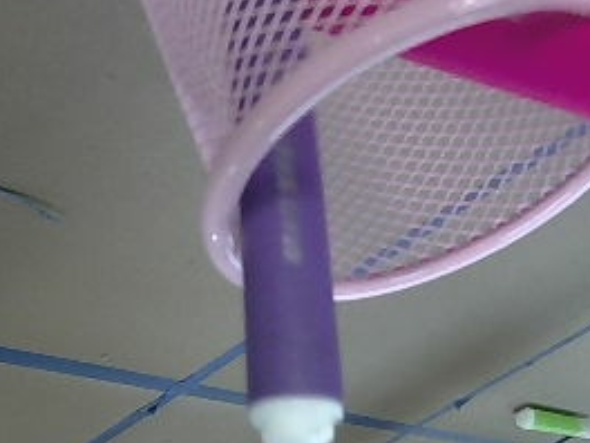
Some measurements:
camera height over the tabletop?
It's 18.6 cm up.
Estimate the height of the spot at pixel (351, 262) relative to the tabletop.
It's 9.0 cm up.
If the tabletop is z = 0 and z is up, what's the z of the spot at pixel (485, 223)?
It's 9.2 cm up.
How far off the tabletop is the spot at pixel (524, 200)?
It's 9.2 cm up.
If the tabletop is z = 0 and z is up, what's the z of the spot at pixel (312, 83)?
Its height is 9.6 cm.
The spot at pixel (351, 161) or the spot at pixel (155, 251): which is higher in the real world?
It's the spot at pixel (351, 161).
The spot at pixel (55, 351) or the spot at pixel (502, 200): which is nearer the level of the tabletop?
It's the spot at pixel (55, 351).
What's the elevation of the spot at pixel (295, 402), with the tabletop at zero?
It's 13.9 cm up.
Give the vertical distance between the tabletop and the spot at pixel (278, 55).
It's 8.4 cm up.
